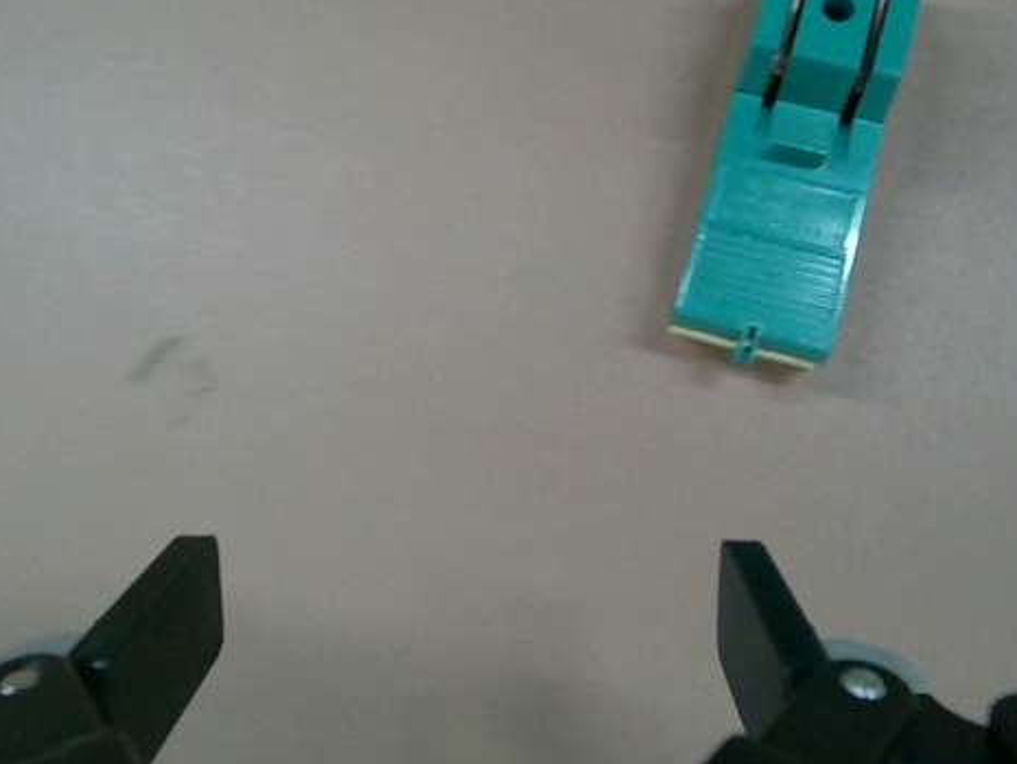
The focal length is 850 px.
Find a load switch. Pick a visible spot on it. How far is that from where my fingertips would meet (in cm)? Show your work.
Where the fingertips would meet: at (469, 588), depth ≈ 16.4 cm
Load switch: at (801, 202), depth ≈ 23.5 cm
Ahead = object depth − fingertip depth = 23.5 − 16.4 = 7.1 cm
Right of the fingertips ≈ 8.7 cm
Down from the fingertips ≈ -8.0 cm
Total distance = √(ahead² + right² + down²) = √(7.1² + 8.7² + (-8.0)²) = 13.8 cm
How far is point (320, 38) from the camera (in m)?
0.30
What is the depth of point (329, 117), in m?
0.29
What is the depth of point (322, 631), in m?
0.25
